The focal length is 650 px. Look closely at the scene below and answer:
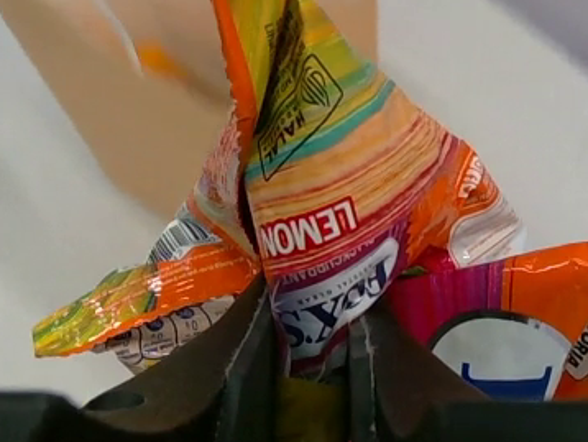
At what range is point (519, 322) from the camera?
0.130 m

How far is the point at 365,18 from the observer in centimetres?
34.6

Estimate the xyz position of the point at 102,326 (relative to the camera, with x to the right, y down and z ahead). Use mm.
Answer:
(-42, 23, 145)

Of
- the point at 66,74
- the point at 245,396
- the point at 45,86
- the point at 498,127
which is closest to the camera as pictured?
the point at 245,396

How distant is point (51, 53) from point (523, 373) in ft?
1.111

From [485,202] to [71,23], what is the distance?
250mm

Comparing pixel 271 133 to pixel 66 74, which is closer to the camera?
pixel 271 133

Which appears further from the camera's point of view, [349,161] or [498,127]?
[498,127]

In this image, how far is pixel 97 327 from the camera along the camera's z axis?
5.73 inches

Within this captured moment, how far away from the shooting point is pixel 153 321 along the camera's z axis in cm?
14.5

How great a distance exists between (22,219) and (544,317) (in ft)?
1.672

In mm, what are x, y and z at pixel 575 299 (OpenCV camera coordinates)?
(59, 17, 130)

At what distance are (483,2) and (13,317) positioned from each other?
50.0cm

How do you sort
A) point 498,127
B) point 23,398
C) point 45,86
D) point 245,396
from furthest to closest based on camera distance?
point 45,86 → point 498,127 → point 245,396 → point 23,398

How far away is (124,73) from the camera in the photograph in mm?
325

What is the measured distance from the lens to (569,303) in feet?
0.427

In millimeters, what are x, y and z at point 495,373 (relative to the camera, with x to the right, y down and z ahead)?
(43, 32, 134)

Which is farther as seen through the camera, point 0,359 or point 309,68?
point 0,359

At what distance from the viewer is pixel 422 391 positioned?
3.10 inches

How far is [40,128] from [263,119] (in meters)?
0.534

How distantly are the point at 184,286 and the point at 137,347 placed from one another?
0.064 ft

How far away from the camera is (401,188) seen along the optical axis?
115mm

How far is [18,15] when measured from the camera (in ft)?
1.193
